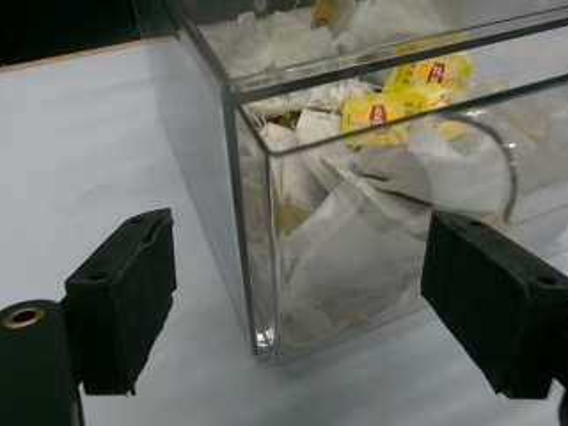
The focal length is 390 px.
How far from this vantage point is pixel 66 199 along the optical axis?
206 mm

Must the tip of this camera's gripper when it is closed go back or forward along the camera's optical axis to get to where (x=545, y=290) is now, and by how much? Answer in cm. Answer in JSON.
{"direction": "back", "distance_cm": 4.8}

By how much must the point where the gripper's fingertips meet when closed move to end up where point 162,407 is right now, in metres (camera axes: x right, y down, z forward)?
(-0.047, 0.063, 0.022)

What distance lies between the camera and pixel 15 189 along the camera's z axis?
21.2 cm

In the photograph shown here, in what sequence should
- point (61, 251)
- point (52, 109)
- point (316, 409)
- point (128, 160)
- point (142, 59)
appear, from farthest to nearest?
point (142, 59) → point (52, 109) → point (128, 160) → point (61, 251) → point (316, 409)

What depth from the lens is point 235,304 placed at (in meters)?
0.16

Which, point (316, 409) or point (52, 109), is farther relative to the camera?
point (52, 109)

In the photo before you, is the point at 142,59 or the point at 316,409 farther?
the point at 142,59

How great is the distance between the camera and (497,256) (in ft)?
0.24

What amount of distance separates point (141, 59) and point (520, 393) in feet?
1.12

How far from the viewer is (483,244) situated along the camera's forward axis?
7.8 centimetres

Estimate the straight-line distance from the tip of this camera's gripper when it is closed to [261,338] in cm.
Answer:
4.7

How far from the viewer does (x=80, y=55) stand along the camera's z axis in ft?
1.08

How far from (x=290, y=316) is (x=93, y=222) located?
0.13 m

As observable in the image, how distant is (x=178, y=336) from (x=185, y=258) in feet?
0.13

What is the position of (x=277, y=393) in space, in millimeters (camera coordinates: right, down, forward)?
(-2, 66, 141)

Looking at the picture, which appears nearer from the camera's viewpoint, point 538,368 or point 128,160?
point 538,368

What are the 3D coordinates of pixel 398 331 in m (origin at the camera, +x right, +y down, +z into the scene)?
(0.046, 0.048, 0.158)

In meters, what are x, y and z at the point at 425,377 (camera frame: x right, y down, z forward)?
(0.052, 0.061, 0.145)

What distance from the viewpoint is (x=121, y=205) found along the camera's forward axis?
204mm

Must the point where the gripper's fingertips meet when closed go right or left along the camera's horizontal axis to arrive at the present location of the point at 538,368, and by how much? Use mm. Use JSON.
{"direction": "right", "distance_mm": 41}

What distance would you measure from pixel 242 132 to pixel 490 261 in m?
0.05

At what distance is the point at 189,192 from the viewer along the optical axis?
0.21 m

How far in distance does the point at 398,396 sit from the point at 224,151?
11.2cm

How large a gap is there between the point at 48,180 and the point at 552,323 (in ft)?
0.78

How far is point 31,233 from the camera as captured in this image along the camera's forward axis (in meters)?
0.19

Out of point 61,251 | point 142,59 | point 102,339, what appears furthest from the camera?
point 142,59
